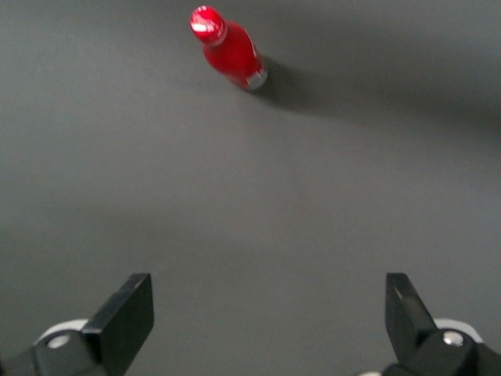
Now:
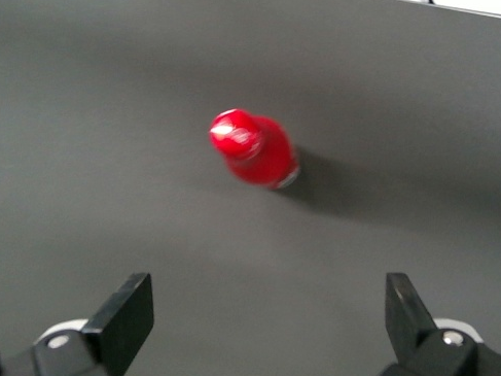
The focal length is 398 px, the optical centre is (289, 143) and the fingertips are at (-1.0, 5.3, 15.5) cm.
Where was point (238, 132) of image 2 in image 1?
[209, 23]
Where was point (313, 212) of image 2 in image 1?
[277, 107]
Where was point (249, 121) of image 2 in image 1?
[218, 18]
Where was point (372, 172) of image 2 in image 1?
[325, 78]
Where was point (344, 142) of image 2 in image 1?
[303, 55]
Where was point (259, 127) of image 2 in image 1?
[227, 24]
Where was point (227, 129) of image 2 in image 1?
[202, 22]
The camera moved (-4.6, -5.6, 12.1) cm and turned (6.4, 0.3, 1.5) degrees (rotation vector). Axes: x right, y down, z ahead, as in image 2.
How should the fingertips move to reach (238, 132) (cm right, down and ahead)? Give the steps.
Match in image 1: (209, 23)
Lens distortion: small
Without the rotation = (209, 23) rotated by (-6.4, -0.3, -1.5) degrees = (207, 72)
Shift in y = 72 - 132 = -60 px
Pixels from centre = 72 - 143 = -71 px
Depth = (focal length * move down - pixels from centre * move ahead) / shift = (398 * (-5.6) - (-71) * 12.1) / (-60) = (-2228.8 - (-859.1)) / (-60) = -1369.7 / (-60) = 22.8 cm
Right of the camera = (x - centre x) * depth / focal length = (238 - 289) * 22.8 / 398 = -2.9 cm
Down from the camera = (y - centre y) * depth / focal length = (132 - 143) * 22.8 / 398 = -0.6 cm
Offset = (right, down, depth) - fingertips = (-2.9, -0.6, 22.8) - (-1.0, 5.3, 15.5) = (-1.9, -5.9, 7.3) cm
Would the fingertips close on that exact spot? no
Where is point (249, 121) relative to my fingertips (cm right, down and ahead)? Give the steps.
Match in image 1: (218, 18)
Lens distortion: small
Without the rotation = (218, 18) rotated by (-6.4, -0.3, -1.5) degrees = (215, 67)
Shift in y = 67 - 121 = -54 px
Pixels from centre = 67 - 143 = -76 px
Depth = (focal length * move down - pixels from centre * move ahead) / shift = (398 * (-5.6) - (-76) * 12.1) / (-54) = (-2228.8 - (-919.6)) / (-54) = -1309.2 / (-54) = 24.2 cm
Right of the camera = (x - centre x) * depth / focal length = (249 - 289) * 24.2 / 398 = -2.4 cm
Down from the camera = (y - centre y) * depth / focal length = (121 - 143) * 24.2 / 398 = -1.3 cm
Offset = (right, down, depth) - fingertips = (-2.4, -1.3, 24.2) - (-1.0, 5.3, 15.5) = (-1.4, -6.6, 8.7) cm
Would the fingertips close on that exact spot? no
